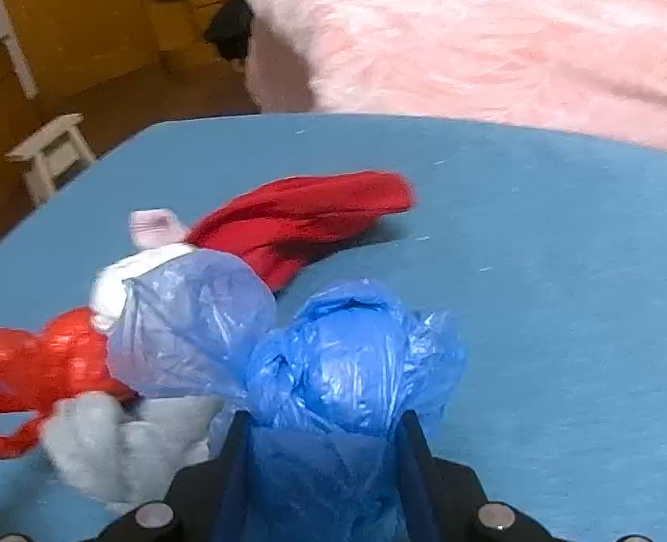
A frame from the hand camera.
Measured from the camera, the grey wad at column 119, row 447 is 12.8 cm away.
In this photo, of the spot at column 222, row 76 and the paler blue bag at column 190, row 336, the more distant one is the spot at column 222, row 76.
Straight-line distance, the paler blue bag at column 190, row 336 to the grey wad at column 119, row 447: 4.9 cm.
The range from the camera to the crumpled blue plastic bag at column 346, row 360 is 11.5 cm.
The depth of the red cloth at column 308, row 226 is 22.2 cm.
